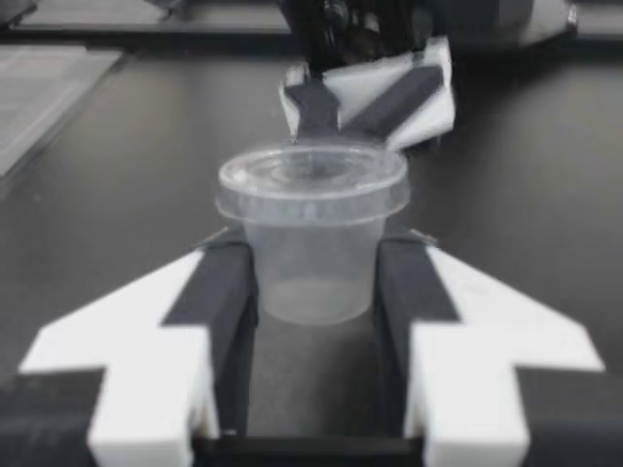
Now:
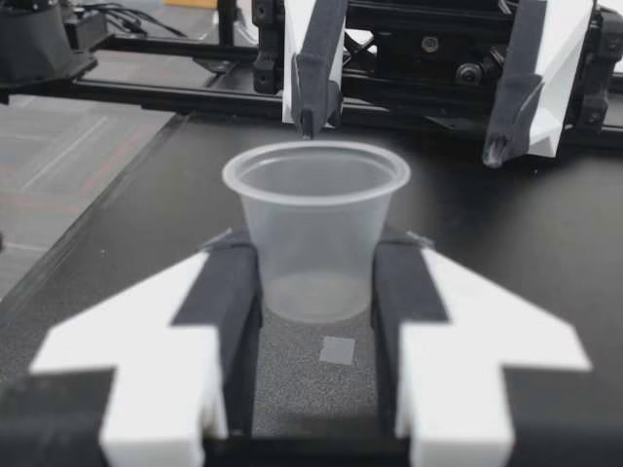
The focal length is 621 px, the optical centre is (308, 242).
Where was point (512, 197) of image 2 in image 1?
[491, 111]
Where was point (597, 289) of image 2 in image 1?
[587, 198]
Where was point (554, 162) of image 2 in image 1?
[535, 72]
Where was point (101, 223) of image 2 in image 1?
[40, 171]
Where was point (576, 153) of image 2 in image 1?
[559, 61]
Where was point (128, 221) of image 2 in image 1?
[70, 166]
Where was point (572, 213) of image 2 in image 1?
[557, 122]
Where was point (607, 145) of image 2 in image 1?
[592, 50]
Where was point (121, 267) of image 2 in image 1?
[60, 215]
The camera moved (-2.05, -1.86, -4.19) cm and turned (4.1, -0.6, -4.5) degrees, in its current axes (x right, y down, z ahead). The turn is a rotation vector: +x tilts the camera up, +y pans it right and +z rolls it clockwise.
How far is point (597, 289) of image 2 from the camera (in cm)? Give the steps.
Same point in image 1: (587, 198)
Lens distortion: small
With the camera's turn undone = (587, 198) rotated by (-4.1, 0.6, 4.5) degrees = (595, 265)
Disparity in y = 265 − 289 = -24 px
Pixels from centre = 265 − 242 = 23 px
Depth = (focal length × move down − pixels from centre × move ahead) / disparity = (621 × (-1.86) − 23 × (-4.19)) / (-24) = (-1155.06 − (-96.37)) / (-24) = -1058.69 / (-24) = 44.1 cm
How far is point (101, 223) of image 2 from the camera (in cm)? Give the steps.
Same point in image 1: (40, 171)
Lens distortion: small
With the camera's turn undone = (40, 171) rotated by (-4.1, 0.6, 4.5) degrees = (54, 196)
Disparity in x = 54 − 101 = -47 px
Pixels from centre = 54 − 308 = -254 px
Depth = (focal length × move right − pixels from centre × move ahead) / disparity = (621 × (-2.05) − (-254) × (-4.19)) / (-47) = (-1273.05 − 1064.26) / (-47) = -2337.31 / (-47) = 49.7 cm
